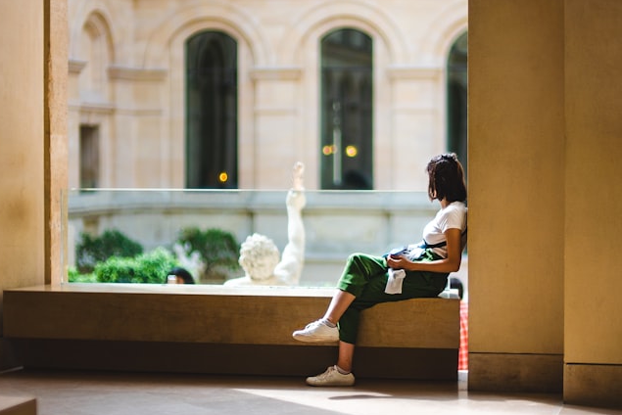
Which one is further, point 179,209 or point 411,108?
point 411,108

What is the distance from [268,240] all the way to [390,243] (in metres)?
1.07

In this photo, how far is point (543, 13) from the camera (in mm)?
7828

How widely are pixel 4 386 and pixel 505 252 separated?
147 inches

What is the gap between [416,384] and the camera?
8.11m

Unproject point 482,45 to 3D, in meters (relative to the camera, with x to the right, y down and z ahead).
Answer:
(1.22, -1.15, 7.87)

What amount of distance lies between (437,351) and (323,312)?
2.88 feet

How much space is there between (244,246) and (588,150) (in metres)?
3.16

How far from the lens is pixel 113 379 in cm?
834

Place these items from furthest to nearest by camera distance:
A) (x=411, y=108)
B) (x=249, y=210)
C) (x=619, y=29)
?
(x=411, y=108) → (x=249, y=210) → (x=619, y=29)

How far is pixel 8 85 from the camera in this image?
342 inches

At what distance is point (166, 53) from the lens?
1144 inches

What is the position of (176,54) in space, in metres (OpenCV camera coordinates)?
(-3.53, -4.03, 29.07)

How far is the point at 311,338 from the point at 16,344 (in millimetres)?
2513

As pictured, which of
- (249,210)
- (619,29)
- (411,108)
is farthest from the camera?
(411,108)

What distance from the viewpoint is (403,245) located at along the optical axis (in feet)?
28.6

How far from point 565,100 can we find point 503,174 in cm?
73

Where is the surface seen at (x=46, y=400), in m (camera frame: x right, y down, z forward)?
(-1.78, 1.30, 7.53)

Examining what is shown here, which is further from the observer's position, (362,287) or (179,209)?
(179,209)

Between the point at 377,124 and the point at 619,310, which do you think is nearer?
the point at 619,310

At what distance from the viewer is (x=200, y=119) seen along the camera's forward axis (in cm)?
2961

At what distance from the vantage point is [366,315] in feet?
26.6

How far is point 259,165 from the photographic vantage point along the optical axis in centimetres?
2899
